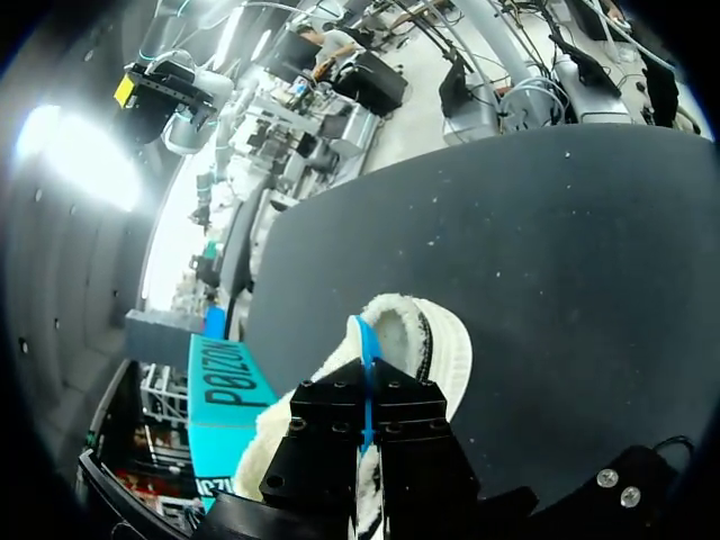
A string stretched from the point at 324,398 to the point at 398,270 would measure 0.15 m.
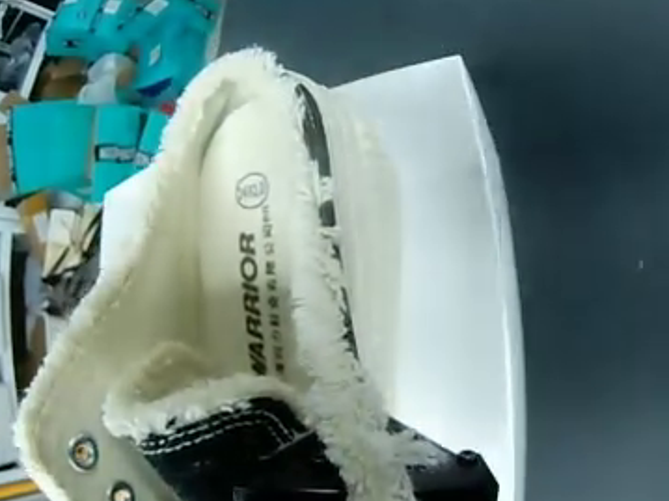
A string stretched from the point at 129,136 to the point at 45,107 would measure 0.49 m.
